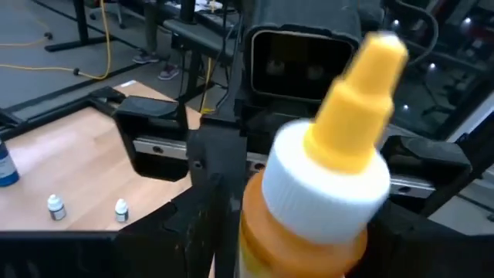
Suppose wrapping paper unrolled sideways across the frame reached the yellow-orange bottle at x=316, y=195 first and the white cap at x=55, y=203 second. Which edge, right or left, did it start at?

right

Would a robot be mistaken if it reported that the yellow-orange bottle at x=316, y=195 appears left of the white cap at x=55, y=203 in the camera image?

yes

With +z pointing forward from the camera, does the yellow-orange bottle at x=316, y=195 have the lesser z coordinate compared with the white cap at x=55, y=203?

yes

